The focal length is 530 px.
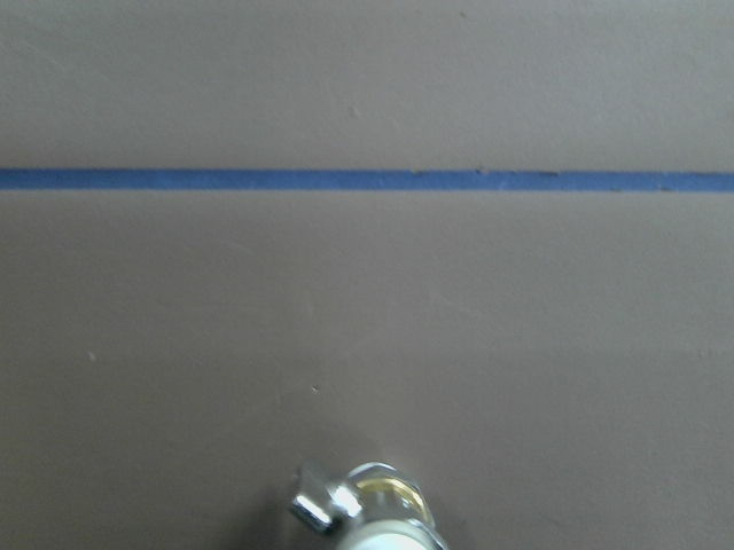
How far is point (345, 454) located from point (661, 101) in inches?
8.91

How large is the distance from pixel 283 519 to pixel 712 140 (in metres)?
0.271

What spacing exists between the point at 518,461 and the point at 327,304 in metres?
0.114

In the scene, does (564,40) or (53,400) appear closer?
(53,400)

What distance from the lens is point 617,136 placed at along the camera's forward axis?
0.843 feet

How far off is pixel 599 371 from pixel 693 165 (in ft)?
0.362

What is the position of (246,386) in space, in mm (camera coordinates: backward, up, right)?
(-242, -49, -55)

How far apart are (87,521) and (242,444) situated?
0.248ft

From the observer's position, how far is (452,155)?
25.3cm

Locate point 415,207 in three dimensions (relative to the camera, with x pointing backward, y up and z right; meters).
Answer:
(-0.250, 0.033, 0.023)

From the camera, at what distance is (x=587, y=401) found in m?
0.249

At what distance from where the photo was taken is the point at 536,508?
24.5 centimetres

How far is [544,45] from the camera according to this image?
0.258 meters

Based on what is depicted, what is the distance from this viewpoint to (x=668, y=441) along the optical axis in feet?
0.819

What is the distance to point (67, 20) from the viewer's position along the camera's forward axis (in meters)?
0.248

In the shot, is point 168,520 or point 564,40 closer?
point 168,520

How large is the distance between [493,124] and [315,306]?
4.75 inches

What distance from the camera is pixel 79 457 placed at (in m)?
0.237

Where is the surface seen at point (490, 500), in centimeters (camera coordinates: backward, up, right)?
(-24.4, -10.2, 5.6)

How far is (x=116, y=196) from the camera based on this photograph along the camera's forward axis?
9.62 inches
